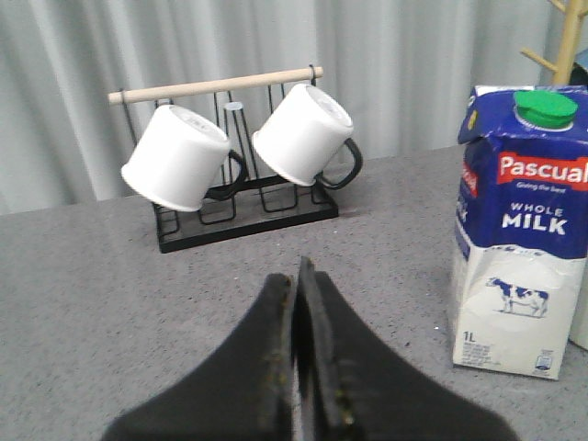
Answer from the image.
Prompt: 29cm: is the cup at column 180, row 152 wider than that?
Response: nope

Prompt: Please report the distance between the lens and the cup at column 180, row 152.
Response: 45.5cm

